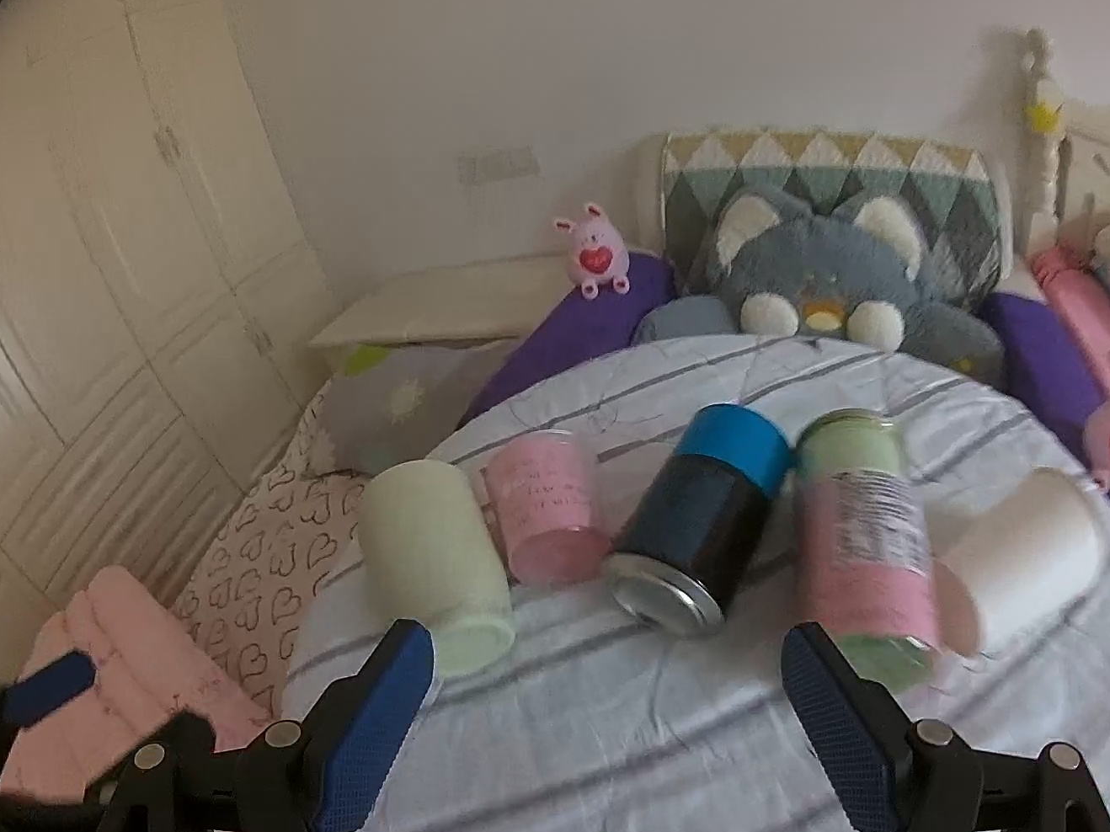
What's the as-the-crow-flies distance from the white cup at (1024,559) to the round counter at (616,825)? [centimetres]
roughly 21.9 cm
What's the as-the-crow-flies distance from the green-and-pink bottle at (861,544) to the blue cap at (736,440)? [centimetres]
roughly 8.9 cm
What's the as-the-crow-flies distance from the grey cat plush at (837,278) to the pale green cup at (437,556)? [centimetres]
roughly 76.5 cm
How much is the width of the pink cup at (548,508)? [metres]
0.056 m, roughly.
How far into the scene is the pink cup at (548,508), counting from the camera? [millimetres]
The camera is 271 mm from the pink cup at (548,508).
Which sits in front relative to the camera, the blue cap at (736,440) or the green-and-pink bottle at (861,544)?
That's the green-and-pink bottle.
